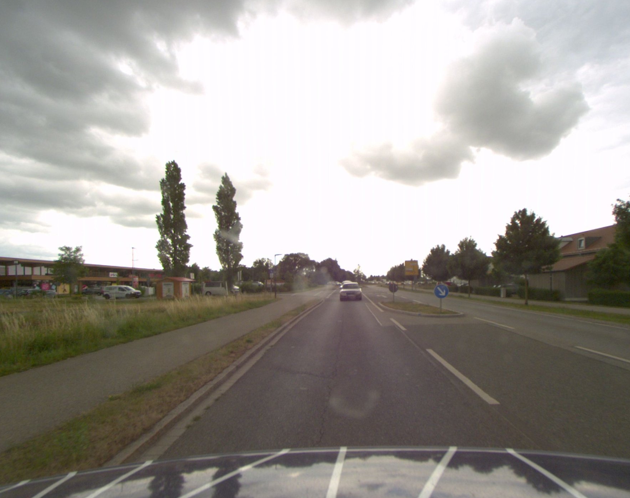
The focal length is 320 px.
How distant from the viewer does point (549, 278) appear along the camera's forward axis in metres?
30.0

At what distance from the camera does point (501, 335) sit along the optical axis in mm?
8573

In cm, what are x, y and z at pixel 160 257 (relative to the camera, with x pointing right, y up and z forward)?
(-1901, -134, 4258)

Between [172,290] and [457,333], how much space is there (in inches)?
1256

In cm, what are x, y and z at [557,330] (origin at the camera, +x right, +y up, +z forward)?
(765, -254, 932)

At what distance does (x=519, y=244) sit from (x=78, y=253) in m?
51.1

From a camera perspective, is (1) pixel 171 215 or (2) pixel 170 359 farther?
(1) pixel 171 215

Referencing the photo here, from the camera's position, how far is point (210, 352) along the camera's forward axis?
7769 millimetres

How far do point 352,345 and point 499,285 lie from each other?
3982 cm

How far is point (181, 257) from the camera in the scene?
43.3 metres

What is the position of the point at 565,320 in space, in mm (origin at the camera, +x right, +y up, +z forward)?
(9803, -2788, 11591)

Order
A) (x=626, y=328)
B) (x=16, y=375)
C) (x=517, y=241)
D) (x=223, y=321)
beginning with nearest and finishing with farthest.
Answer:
(x=16, y=375)
(x=626, y=328)
(x=223, y=321)
(x=517, y=241)

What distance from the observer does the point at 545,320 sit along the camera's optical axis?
11.8 m

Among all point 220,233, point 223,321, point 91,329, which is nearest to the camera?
point 91,329

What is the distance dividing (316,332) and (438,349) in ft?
14.5

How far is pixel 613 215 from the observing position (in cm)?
1194

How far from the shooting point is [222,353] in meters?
7.63

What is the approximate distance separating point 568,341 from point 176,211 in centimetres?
4332

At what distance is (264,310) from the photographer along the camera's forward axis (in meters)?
19.6

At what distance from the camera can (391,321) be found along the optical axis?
11981 mm

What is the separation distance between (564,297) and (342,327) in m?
27.7

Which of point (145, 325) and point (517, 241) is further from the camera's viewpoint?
point (517, 241)
